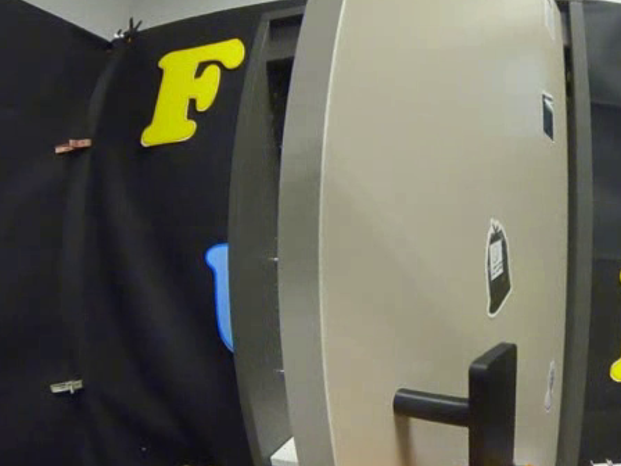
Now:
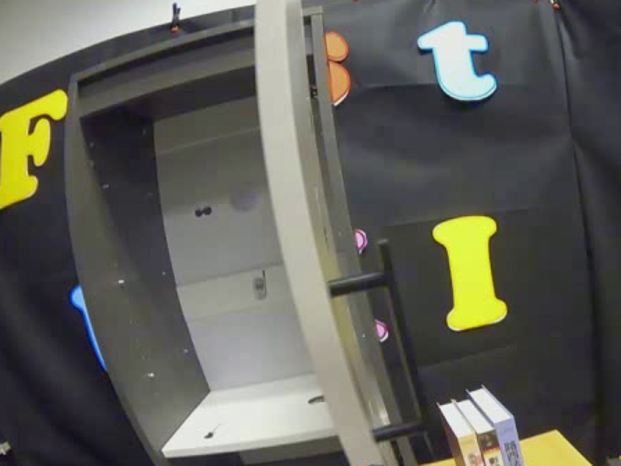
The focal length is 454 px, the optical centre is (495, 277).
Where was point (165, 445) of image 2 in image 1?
[276, 452]
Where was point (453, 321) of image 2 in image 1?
[617, 371]
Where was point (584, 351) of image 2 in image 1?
out of view
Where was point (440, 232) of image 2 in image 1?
out of view
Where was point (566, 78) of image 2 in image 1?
out of view
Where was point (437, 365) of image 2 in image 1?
[585, 414]
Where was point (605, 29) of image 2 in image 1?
out of view
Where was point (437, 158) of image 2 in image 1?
out of view
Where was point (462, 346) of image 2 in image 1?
[618, 398]
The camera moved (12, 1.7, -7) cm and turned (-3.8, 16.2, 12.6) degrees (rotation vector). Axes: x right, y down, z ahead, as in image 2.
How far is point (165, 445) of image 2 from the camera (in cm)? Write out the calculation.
In image 1: (276, 452)
Lens distortion: too large to triangulate
Depth ≈ 48.2 cm
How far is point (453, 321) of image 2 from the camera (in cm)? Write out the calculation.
In image 1: (617, 371)
Lens distortion: too large to triangulate
Depth ≈ 100.1 cm
